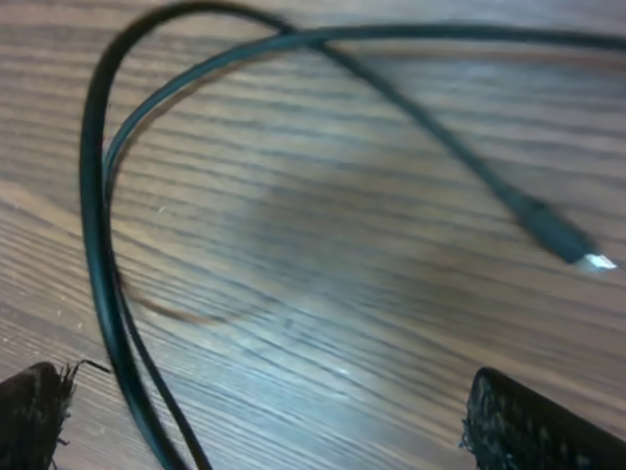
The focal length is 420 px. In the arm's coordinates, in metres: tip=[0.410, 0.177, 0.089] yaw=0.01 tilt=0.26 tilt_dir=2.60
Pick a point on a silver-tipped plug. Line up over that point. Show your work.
Silver-tipped plug: pixel (594, 263)
Spot straight below the gripper: (322, 250)
Gap right in the image ≈ 0.104 m
Gap up in the image ≈ 0.004 m
Image right, in the arm's axes = (cos(yaw), sin(yaw)) = (cos(0.01), sin(0.01)) = (1.000, 0.010)
Image up, in the arm's axes = (-sin(yaw), cos(yaw)) = (-0.010, 1.000)
Move = gap right × image right + gap up × image up = 0.104 × (1.000, 0.010) + 0.004 × (-0.010, 1.000) = (0.104, 0.005) m
New position = tip + move = (0.410, 0.177) + (0.104, 0.005) = (0.514, 0.182) m
Distance to move = √(0.104² + 0.005²) = 0.104 m
Lined up already (within 0.02 m)? 0.104 ≥ 0.02, so no
